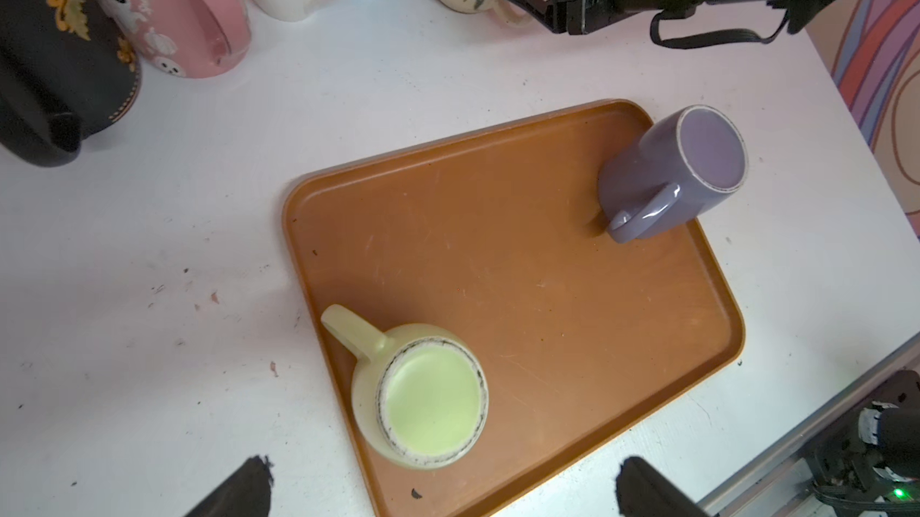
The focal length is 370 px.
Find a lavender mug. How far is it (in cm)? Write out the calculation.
Location: (678, 170)
Edges: (644, 133), (694, 217)
Apparent size = √((694 − 644)² + (217 − 133)²) = 98 px
Actual size ≈ 7.8 cm
Distance from the camera = focal length × actual size / apparent size = 370 × 7.8 / 98 = 29.4 cm
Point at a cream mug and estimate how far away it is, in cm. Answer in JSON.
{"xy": [418, 380], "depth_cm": 18.0}
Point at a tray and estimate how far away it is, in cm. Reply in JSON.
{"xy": [450, 233], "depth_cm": 31.1}
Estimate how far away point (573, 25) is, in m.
0.274
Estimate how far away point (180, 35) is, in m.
0.247
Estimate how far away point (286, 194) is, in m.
0.288
